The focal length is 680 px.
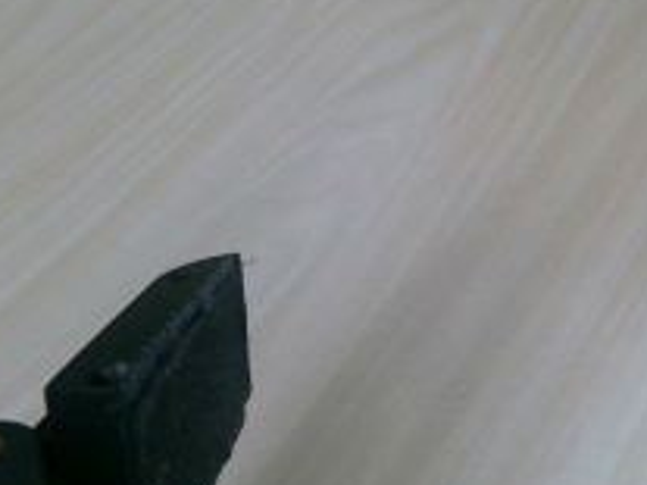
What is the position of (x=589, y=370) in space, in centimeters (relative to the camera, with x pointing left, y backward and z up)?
(-8.8, -21.4, -4.3)

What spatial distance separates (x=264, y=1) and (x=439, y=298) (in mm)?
143

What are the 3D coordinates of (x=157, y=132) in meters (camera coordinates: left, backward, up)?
(0.058, -0.253, 0.039)

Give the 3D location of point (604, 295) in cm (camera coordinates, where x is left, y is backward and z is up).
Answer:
(-9.9, -22.6, -1.9)

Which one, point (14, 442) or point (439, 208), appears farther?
point (439, 208)

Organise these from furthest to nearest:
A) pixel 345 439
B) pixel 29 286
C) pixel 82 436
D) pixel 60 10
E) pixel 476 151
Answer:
pixel 60 10, pixel 476 151, pixel 29 286, pixel 345 439, pixel 82 436

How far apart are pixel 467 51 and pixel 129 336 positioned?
229 mm

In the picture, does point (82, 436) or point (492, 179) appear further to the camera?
point (492, 179)

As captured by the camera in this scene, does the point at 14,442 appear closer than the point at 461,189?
Yes

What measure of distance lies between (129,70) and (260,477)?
0.511ft

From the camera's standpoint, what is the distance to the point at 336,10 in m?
0.280

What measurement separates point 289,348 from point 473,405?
6.1cm

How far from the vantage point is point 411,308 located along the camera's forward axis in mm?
224

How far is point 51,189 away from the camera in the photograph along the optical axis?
24.3cm

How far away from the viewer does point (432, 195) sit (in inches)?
9.56

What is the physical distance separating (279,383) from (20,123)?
0.430ft

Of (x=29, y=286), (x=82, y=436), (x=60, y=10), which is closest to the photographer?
(x=82, y=436)

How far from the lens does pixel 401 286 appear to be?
0.228m

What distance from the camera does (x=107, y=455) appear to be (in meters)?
0.068

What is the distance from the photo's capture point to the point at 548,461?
202mm

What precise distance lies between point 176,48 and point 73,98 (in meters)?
0.042

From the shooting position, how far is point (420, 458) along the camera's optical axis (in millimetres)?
203

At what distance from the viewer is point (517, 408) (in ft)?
0.686
